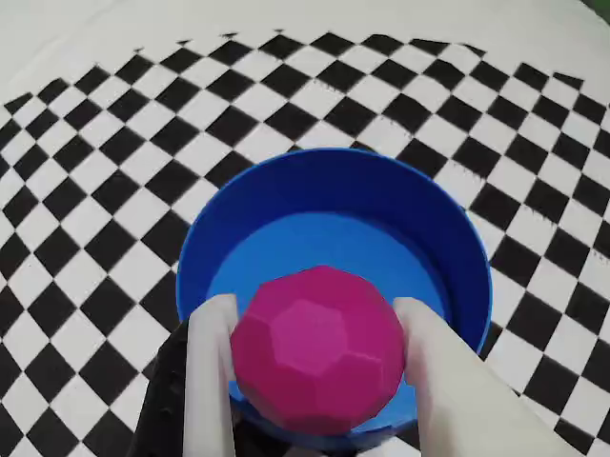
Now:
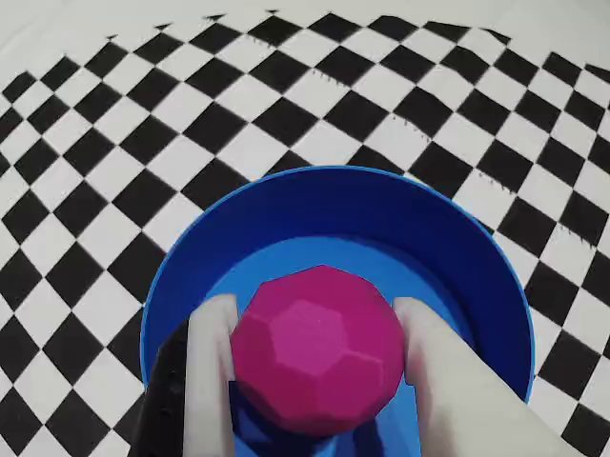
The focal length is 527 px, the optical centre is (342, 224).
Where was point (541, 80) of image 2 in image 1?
[512, 87]
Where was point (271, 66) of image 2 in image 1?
[278, 76]
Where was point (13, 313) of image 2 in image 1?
[53, 279]
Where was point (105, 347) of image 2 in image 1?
[137, 303]
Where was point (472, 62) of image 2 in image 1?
[450, 72]
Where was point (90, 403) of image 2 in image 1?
[121, 351]
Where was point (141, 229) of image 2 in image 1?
[170, 207]
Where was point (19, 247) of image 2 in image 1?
[59, 224]
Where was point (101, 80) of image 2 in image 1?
[131, 86]
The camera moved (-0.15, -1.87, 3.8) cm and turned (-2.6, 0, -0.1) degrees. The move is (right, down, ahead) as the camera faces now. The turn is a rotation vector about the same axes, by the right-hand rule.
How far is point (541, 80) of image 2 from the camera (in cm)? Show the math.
Same point in image 1: (512, 87)
Lens distortion: too large to triangulate
Depth: about 22.7 cm
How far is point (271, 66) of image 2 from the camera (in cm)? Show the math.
Same point in image 1: (278, 76)
Lens distortion: too large to triangulate
Depth: about 21.8 cm
